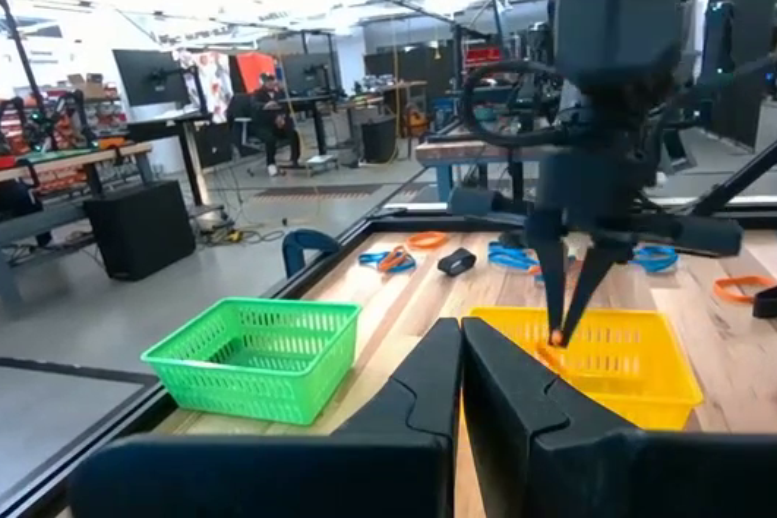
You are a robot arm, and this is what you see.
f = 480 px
Input: Would the green basket at column 256, row 381 be in the half of this photo touching the neighbouring image if the neighbour went on the right?
[A] yes [B] no
Output: [B]
Input: If something struck the green basket at column 256, row 381 on its right as seen in the photo, would the green basket at column 256, row 381 move toward the middle or the edge of the frame?
[A] the edge [B] the middle
Output: [A]
